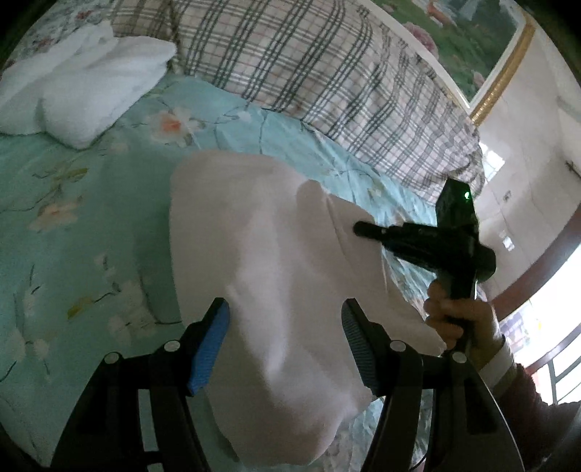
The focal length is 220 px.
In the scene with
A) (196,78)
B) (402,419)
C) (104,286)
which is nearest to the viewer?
(402,419)

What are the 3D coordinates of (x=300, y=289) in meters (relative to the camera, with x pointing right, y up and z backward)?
(0.012, -0.041, -0.196)

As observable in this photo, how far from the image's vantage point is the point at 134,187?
21.1cm

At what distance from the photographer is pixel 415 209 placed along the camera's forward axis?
643 millimetres

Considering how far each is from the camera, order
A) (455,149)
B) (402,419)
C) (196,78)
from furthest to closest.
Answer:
1. (455,149)
2. (196,78)
3. (402,419)

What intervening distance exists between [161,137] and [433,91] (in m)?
0.743

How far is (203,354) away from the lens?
0.078 metres

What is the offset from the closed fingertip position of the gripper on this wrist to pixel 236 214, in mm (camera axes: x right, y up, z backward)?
(-43, 59, -62)

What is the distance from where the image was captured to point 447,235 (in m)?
0.179

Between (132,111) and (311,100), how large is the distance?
38.6 centimetres

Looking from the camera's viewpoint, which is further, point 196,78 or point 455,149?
point 455,149

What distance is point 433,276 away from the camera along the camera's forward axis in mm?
468

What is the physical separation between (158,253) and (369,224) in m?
0.236

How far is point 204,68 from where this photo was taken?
1.197 ft

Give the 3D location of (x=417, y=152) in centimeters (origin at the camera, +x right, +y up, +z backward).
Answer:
(42.2, 29.3, -59.7)

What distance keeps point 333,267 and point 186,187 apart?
0.170 m

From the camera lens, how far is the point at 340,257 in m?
0.243

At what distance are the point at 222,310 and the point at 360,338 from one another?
0.233ft

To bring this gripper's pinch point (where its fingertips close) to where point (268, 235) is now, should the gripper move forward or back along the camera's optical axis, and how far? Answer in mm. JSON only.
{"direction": "forward", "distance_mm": 74}

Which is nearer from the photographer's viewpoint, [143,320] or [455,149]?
[143,320]

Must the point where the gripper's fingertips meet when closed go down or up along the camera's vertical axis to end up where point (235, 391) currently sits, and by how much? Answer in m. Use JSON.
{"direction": "down", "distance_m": 0.061}

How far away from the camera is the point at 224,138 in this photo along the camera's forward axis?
1.180 ft

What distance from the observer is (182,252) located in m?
0.163

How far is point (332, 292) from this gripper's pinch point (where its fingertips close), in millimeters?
96

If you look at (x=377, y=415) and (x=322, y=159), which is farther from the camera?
(x=322, y=159)

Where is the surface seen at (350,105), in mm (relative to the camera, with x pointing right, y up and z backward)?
(159, 340, -466)

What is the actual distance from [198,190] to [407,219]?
0.574 m
